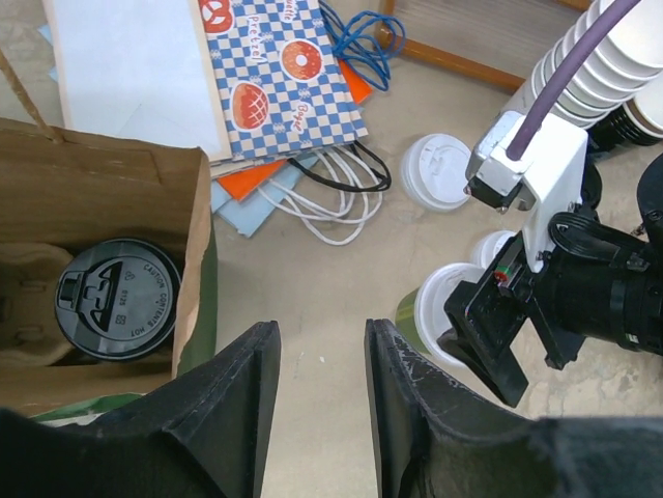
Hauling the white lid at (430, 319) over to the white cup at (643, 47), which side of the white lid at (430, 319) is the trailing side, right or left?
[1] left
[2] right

[1] left

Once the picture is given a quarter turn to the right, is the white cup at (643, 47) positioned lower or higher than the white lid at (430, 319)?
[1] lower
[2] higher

[1] lower

